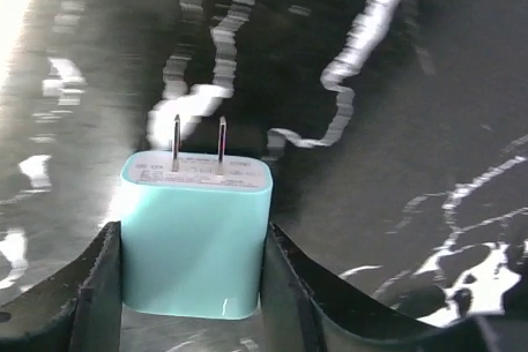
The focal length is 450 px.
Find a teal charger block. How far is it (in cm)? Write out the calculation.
Location: (193, 221)
Edges: (187, 315), (199, 154)
Apparent span = √((199 − 187)² + (315 − 154)²) = 161 px
Physical span ≈ 4.8 cm
Depth = focal length × physical span ÷ apparent span = 450 × 4.8 ÷ 161 = 13.4 cm
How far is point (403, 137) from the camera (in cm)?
14.1
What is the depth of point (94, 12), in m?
0.132
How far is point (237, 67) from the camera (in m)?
0.136
